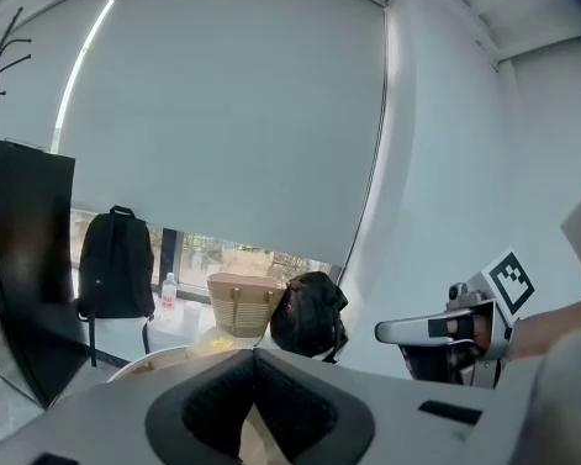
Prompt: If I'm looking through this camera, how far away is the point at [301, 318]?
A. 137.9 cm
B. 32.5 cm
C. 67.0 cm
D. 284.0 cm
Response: C

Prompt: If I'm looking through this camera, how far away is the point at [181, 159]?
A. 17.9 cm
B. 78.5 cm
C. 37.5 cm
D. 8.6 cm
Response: B

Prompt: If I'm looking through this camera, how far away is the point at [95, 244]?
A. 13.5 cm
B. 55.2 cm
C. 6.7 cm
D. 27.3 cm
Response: B

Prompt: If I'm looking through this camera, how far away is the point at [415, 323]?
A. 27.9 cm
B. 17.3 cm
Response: B

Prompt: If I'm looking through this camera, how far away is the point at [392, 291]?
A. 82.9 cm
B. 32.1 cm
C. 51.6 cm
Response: A

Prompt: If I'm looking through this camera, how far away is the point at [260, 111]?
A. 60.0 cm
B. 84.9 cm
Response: B

